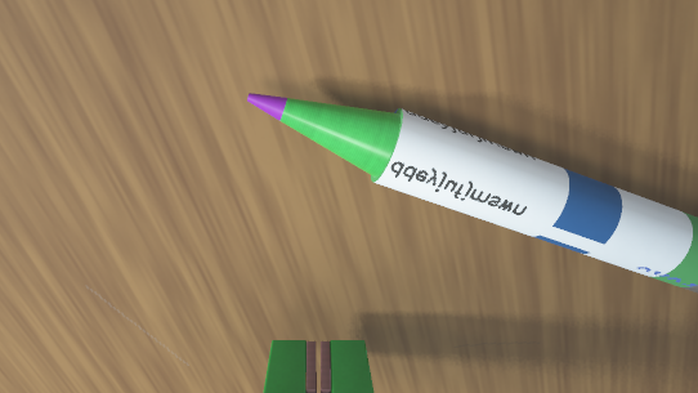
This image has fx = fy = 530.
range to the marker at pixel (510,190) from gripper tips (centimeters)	6.3
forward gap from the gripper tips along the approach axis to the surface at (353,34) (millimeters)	13
